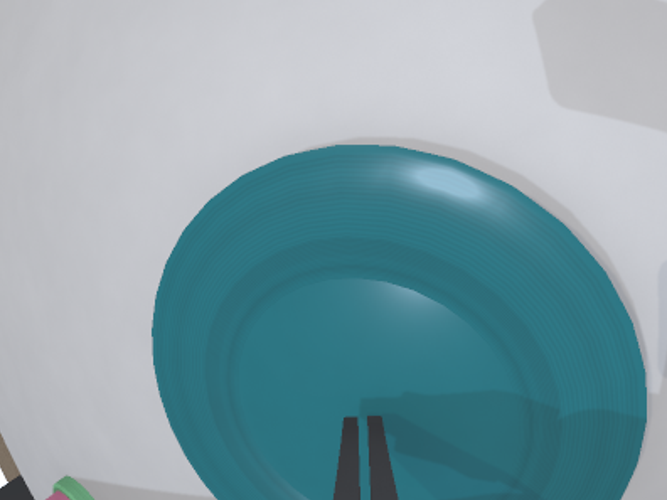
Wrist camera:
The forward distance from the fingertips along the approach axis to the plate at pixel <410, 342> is 0.008 m.
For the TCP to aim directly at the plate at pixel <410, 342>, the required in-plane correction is 0.018 m right and 0.033 m up.
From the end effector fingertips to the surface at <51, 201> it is 0.247 m.
